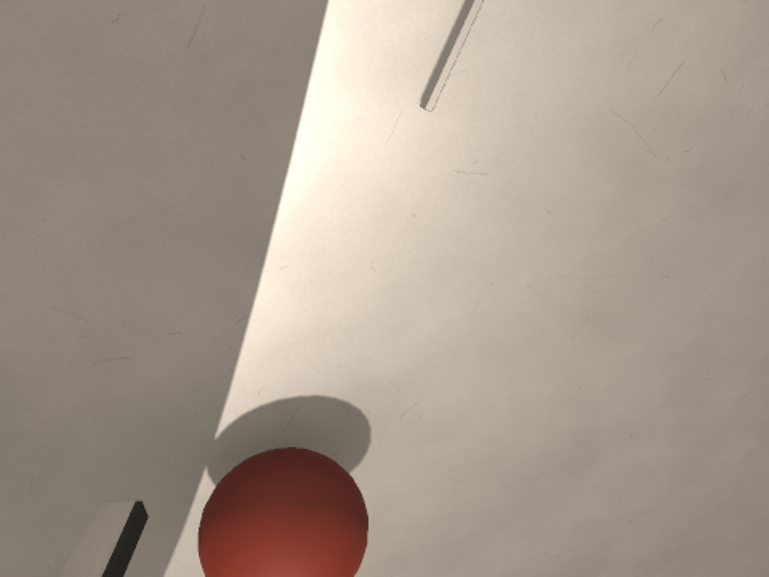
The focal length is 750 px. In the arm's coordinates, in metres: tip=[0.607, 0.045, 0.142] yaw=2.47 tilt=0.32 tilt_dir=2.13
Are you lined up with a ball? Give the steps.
Ball: pixel (284, 518)
Where the gripper would land: (346, 166)
Gap right in the image ≈ -0.038 m
Gap up in the image ≈ -0.094 m
Image right, in the arm's axes = (cos(yaw), sin(yaw)) = (cos(2.47), sin(2.47)) = (-0.783, 0.622)
Image up, in the arm's axes = (-sin(yaw), cos(yaw)) = (-0.622, -0.783)
Move = gap right · image right + gap up · image up = -0.038 · (-0.783, 0.622) + (-0.094) · (-0.622, -0.783) = (0.088, 0.050) m
New position = tip + move = (0.607, 0.045) + (0.088, 0.050) = (0.695, 0.095) m
Length of the move = √(0.088² + 0.050²) = 0.101 m
Lined up (within 0.02 m)? 0.101 ≥ 0.02, so no
